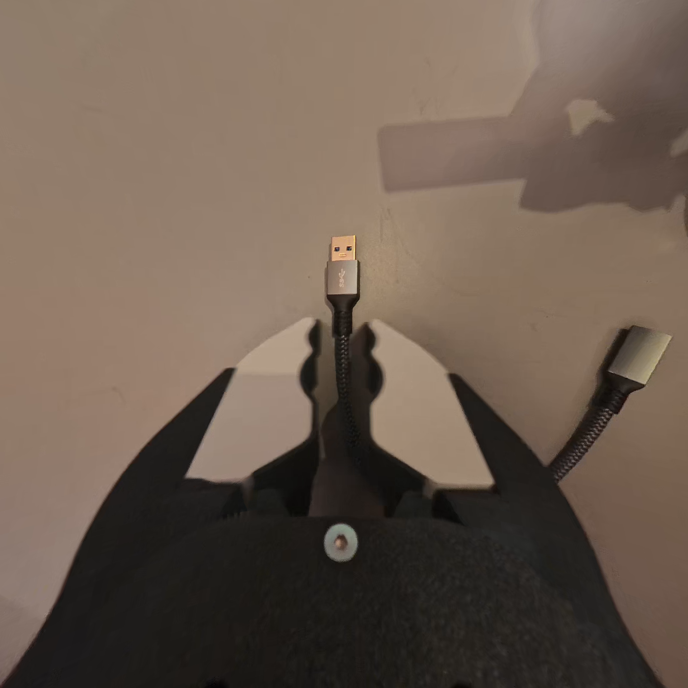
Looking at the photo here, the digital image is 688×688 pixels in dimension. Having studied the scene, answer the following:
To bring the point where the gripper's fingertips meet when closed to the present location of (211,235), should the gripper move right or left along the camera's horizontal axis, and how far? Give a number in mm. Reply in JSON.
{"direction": "left", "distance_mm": 65}

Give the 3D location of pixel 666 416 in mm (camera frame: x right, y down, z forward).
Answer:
(178, 40, 159)

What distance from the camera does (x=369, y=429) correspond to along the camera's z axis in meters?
0.075

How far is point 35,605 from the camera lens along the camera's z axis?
0.137m

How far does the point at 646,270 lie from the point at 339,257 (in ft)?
0.558

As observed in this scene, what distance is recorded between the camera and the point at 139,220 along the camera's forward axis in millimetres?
141

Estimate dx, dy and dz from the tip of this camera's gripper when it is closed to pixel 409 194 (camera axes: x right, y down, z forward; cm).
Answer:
(3.5, -6.8, 0.7)

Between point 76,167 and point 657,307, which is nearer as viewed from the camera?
point 76,167

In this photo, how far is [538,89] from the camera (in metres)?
0.155

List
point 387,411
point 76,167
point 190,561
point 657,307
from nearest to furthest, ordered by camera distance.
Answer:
point 190,561 → point 387,411 → point 76,167 → point 657,307

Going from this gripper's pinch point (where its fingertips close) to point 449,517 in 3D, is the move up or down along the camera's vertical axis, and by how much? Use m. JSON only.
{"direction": "down", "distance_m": 0.046}

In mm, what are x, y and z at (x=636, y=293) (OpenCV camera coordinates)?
(161, -28, 159)

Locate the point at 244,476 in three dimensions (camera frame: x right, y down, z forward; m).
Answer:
(-0.022, 0.029, 0.063)

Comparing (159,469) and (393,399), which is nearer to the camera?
(159,469)

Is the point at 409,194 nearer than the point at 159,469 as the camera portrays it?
No

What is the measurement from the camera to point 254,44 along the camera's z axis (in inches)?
5.72

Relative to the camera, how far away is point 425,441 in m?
0.072

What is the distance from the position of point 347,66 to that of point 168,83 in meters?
0.090

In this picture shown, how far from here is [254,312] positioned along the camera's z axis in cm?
14.5

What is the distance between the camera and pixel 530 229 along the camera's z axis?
0.155 m

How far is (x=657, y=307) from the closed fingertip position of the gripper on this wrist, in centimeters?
17.5

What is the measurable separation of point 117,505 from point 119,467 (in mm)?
108

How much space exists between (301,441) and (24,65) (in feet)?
0.727

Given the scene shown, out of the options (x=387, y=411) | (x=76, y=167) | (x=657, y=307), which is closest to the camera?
(x=387, y=411)

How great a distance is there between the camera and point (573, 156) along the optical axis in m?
0.157

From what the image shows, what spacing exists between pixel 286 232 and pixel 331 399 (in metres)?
0.088

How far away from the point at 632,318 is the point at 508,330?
7.1 centimetres
